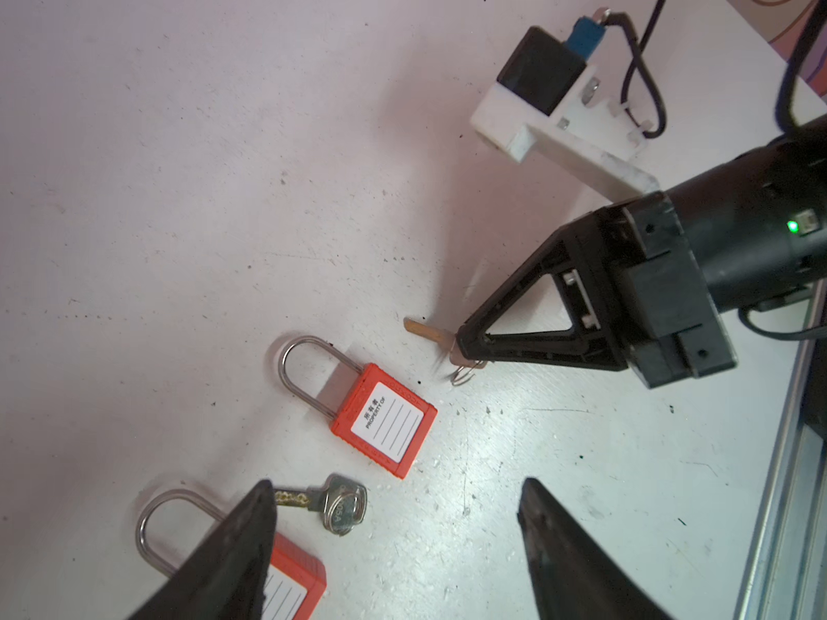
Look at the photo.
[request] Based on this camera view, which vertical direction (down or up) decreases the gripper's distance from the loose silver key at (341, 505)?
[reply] Down.
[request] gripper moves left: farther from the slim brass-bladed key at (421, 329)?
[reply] Yes.
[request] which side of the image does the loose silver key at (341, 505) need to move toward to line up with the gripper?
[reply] Right.
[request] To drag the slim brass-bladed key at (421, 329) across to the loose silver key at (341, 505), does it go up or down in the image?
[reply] Down.
